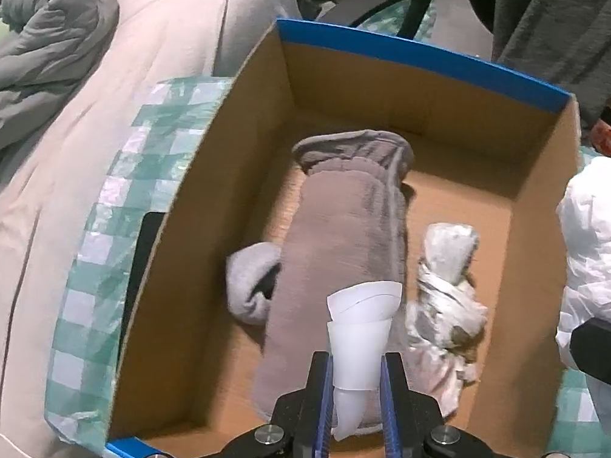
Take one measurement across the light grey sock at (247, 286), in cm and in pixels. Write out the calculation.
True size ≈ 5.7 cm
Opposite edges: (239, 320), (258, 242)
Size in the image = √((258 - 239)² + (320 - 242)²) = 80 px
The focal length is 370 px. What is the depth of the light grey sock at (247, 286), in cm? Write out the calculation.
Depth = focal length × true size / size in the image = 370 × 5.7 / 80 = 26.4 cm
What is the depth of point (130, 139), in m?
0.324
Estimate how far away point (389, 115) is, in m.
0.304
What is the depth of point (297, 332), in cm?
21.7
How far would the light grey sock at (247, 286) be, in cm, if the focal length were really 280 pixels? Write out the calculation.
Depth = focal length × true size / size in the image = 280 × 5.7 / 80 = 19.9 cm
